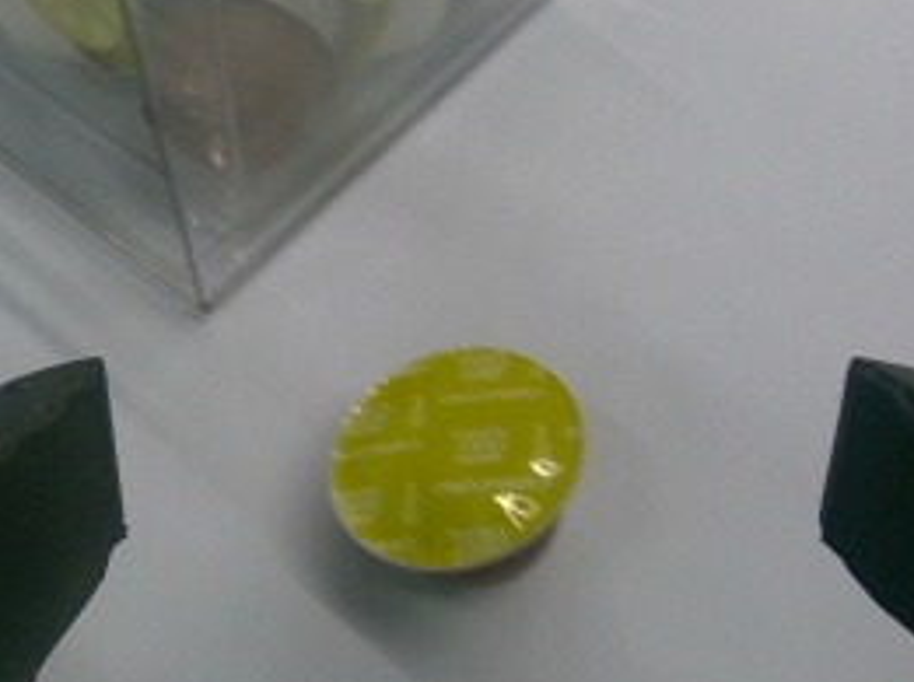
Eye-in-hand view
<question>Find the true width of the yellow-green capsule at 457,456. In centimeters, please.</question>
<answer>5.2 centimeters</answer>
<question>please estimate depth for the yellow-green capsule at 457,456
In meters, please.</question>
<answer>0.155 meters</answer>
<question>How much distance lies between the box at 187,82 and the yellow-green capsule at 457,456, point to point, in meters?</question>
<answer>0.091 meters</answer>
